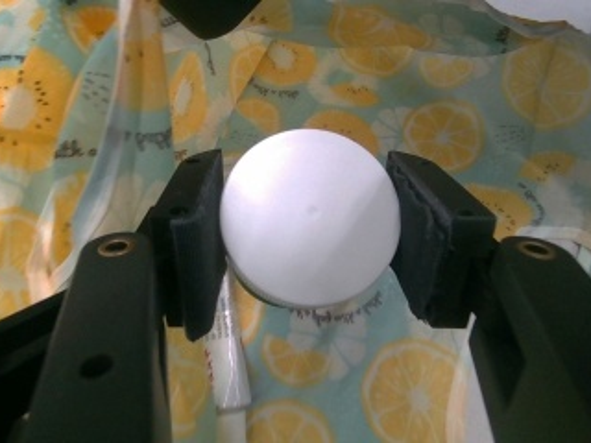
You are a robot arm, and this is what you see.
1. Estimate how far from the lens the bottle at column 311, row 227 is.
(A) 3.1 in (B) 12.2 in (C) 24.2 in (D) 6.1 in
A
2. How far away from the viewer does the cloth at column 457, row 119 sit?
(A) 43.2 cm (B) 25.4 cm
B
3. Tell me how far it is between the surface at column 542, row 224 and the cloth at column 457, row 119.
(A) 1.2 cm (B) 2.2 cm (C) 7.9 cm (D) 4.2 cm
C
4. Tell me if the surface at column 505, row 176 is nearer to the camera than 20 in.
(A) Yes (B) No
A
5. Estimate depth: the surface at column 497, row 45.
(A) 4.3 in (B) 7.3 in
B
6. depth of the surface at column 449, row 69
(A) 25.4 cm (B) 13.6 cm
A
